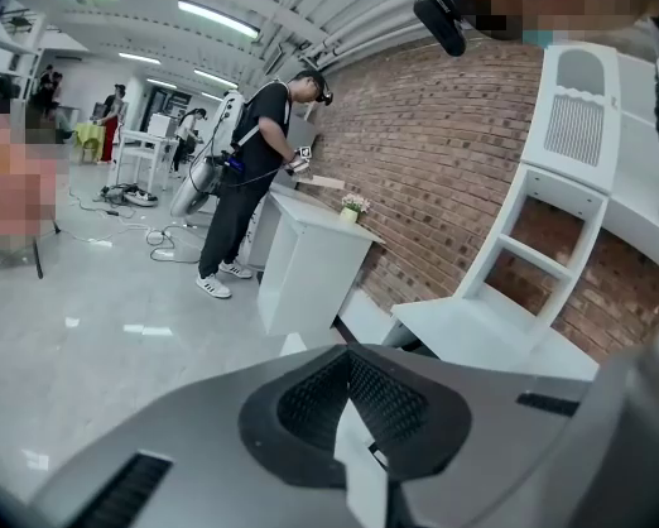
- Is the spot at pixel <264, 240> farther from the camera than the spot at pixel <321, 313>, or is it the other way around?
- the spot at pixel <264, 240>
- distance from camera to the white cabinet at pixel <307, 260>? Roughly is fine.
- roughly 94 centimetres
- How much farther into the scene does the person at pixel <251, 173> lie than the spot at pixel <438, 339>? Roughly is fine.
- roughly 66 centimetres
